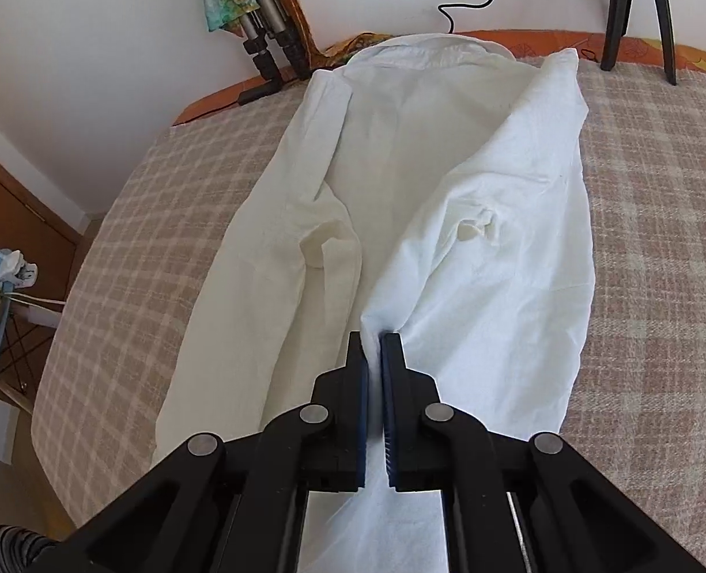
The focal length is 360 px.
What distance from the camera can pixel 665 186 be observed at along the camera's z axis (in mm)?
165

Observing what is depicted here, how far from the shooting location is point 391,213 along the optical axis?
22.0cm

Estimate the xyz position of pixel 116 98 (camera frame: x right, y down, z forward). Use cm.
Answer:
(-52.7, -39.5, 57.6)

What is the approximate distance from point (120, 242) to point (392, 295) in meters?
0.425

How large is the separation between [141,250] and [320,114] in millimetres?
253

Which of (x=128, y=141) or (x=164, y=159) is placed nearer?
(x=164, y=159)

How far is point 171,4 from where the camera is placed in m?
0.355

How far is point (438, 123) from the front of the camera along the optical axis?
0.782 ft

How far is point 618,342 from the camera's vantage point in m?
0.147

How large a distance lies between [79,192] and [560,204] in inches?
64.17

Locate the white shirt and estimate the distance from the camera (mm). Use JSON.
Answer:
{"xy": [423, 177], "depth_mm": 224}

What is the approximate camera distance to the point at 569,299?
154 mm

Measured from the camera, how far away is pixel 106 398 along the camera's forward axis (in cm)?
27.4

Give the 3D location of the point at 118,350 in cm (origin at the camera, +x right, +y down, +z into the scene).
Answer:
(-23.2, 6.9, 29.6)

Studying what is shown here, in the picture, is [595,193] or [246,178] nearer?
[595,193]

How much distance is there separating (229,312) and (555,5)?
1.457 feet

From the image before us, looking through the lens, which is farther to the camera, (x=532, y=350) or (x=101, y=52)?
(x=101, y=52)

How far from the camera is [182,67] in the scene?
47.6 centimetres
